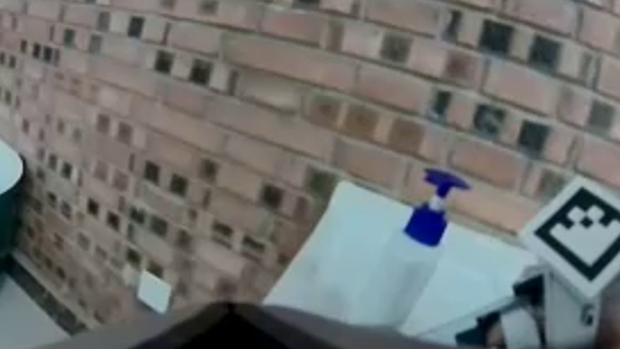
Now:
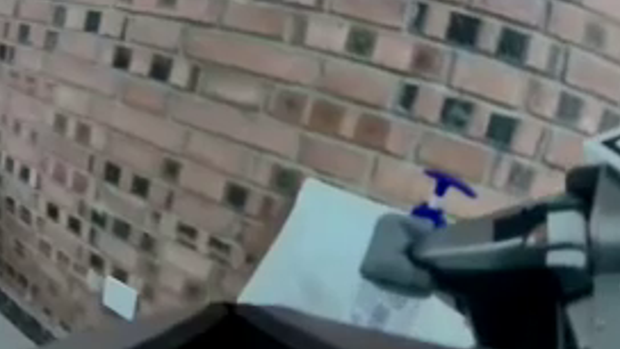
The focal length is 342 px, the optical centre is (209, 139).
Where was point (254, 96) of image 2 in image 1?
[290, 101]
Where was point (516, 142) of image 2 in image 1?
[547, 150]
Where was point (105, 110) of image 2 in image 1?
[147, 111]
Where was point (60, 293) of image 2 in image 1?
[96, 286]
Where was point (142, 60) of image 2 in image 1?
[183, 64]
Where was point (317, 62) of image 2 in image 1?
[353, 68]
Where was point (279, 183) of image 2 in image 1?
[313, 185]
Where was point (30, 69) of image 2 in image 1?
[75, 71]
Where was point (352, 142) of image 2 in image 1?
[385, 147]
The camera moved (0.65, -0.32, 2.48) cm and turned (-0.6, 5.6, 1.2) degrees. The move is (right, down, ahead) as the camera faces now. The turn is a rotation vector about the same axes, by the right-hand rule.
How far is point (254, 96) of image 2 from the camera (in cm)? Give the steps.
In image 1: (290, 101)
Lens distortion: small
Without the rotation = (290, 101) rotated by (0.6, -5.6, -1.2) degrees = (255, 97)
Disparity in x = 255 - 254 = 1 px, too small to triangulate
Depth ≈ 55.7 cm
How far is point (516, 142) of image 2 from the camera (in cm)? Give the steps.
In image 1: (547, 150)
Lens distortion: too large to triangulate
Depth ≈ 40.0 cm
